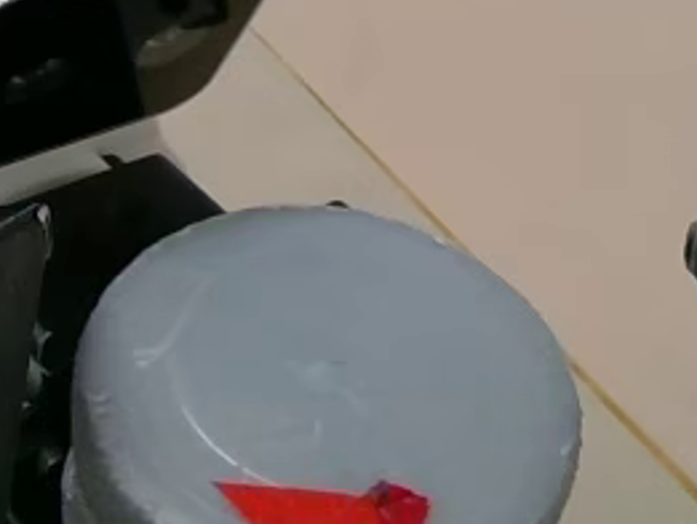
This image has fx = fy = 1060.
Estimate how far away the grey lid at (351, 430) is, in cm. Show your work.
Physical size ≈ 4.5 cm
Endpoints: (76, 430), (578, 430)
Size in pixels = 578 - 76 = 502 px
Depth = focal length · physical size / size in pixels = 1060 · 4.5 / 502 = 9.5 cm
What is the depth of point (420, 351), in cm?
9.9
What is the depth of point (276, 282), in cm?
10.6
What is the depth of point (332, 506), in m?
0.085
